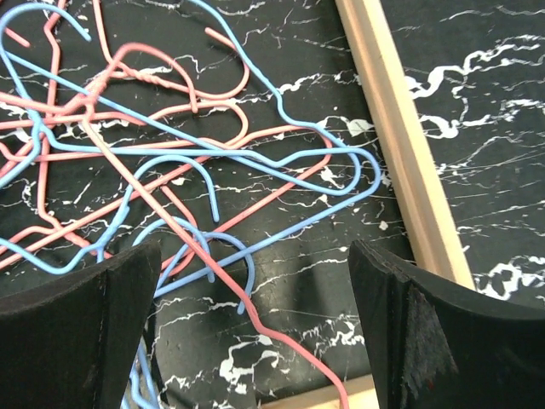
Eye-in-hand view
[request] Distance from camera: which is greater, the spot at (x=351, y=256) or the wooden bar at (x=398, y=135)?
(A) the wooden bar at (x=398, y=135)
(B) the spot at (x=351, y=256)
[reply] A
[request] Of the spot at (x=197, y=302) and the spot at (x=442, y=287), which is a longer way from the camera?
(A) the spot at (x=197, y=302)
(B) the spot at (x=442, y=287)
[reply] A
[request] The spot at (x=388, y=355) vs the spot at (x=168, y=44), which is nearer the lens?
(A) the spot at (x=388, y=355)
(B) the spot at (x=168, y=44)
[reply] A
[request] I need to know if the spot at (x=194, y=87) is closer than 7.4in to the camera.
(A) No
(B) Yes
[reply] A
